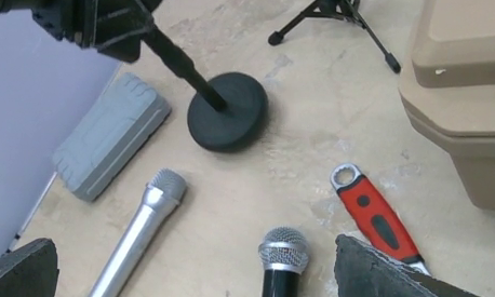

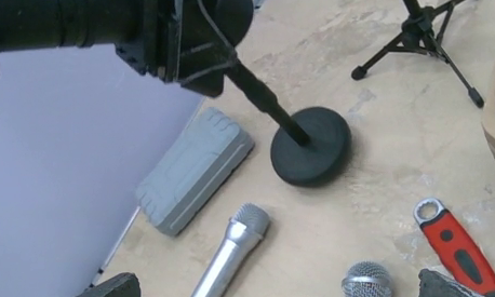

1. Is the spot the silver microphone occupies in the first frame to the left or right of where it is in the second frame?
left
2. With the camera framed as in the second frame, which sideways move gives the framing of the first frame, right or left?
right
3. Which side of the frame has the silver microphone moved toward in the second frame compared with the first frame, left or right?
right
